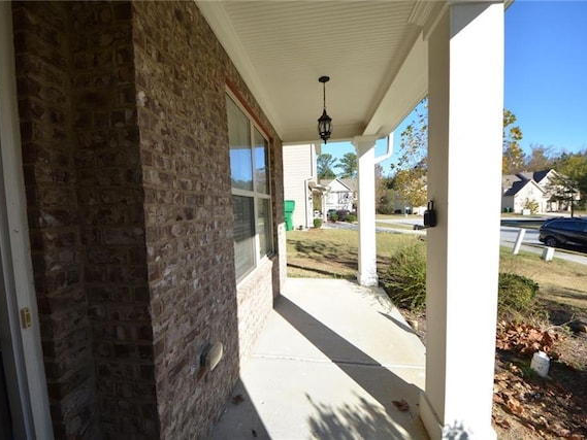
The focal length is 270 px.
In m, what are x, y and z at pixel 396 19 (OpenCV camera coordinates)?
(0.79, -1.53, 2.08)

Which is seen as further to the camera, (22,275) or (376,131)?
(376,131)

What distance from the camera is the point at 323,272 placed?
249 inches

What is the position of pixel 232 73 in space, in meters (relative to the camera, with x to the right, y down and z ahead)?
(-0.56, -1.36, 2.51)

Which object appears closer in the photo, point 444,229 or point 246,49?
point 444,229

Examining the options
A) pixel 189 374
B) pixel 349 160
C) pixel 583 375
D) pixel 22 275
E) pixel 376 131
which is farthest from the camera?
pixel 349 160

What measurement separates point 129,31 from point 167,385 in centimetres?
171

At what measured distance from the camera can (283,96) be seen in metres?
3.58

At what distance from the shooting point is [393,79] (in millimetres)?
2874

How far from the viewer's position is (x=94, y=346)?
1330 millimetres

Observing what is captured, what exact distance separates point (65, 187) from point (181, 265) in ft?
2.13

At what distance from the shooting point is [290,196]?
50.5 ft

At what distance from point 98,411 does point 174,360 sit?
0.42 metres

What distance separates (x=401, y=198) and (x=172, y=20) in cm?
595

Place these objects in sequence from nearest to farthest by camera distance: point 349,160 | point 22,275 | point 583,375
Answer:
point 22,275 → point 583,375 → point 349,160

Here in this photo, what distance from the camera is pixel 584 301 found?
14.4ft

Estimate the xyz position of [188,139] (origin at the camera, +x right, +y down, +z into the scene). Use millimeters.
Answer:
(-649, -496, 1672)

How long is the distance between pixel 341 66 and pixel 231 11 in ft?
4.09

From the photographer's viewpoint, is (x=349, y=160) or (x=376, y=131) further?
(x=349, y=160)

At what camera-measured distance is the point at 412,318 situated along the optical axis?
381 centimetres

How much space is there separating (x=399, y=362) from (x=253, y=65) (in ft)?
11.0

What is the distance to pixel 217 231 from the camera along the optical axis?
211 cm

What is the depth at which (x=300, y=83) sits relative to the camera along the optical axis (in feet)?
10.5
